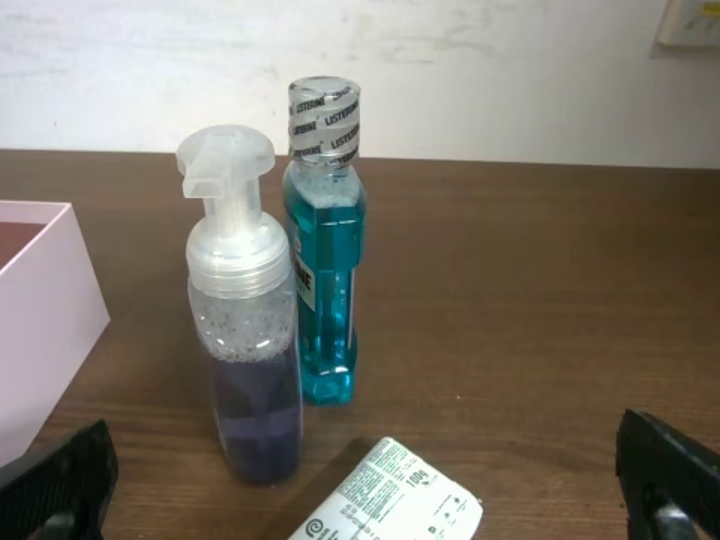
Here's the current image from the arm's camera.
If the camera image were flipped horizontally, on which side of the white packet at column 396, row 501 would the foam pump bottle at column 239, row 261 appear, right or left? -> Right
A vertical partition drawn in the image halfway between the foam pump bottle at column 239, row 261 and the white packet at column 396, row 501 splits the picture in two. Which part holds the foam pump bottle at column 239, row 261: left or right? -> Left
